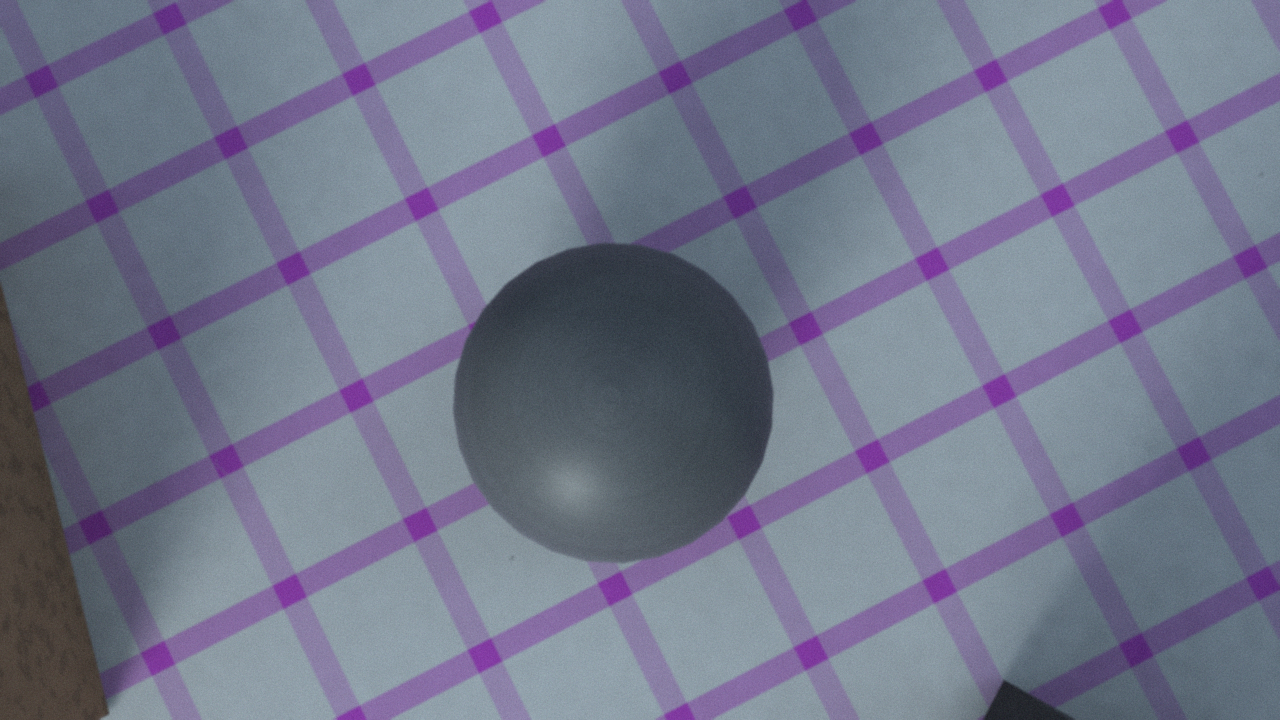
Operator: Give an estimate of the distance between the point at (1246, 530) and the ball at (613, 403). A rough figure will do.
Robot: 0.14 m.
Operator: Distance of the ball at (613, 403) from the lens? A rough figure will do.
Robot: 0.20 m.
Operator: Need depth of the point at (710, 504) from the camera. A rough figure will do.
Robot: 0.22 m.
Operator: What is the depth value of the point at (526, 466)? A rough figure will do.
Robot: 0.21 m.
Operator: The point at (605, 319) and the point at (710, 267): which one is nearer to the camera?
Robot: The point at (605, 319).
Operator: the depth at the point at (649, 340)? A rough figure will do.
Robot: 0.21 m.
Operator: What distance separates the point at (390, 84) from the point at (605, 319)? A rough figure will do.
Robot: 0.09 m.
